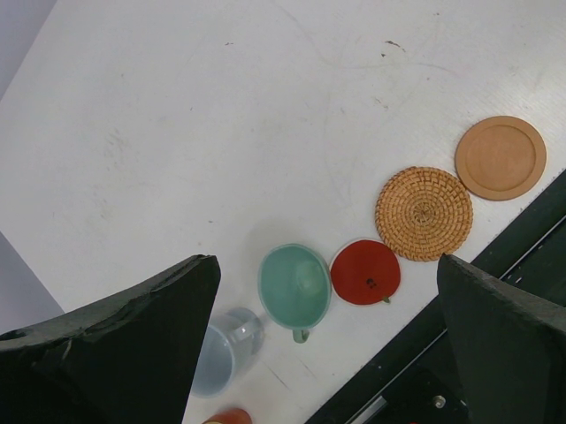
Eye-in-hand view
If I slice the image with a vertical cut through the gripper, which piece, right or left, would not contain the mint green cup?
right

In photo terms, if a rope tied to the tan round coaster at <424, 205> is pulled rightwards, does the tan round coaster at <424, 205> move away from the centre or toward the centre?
away from the centre

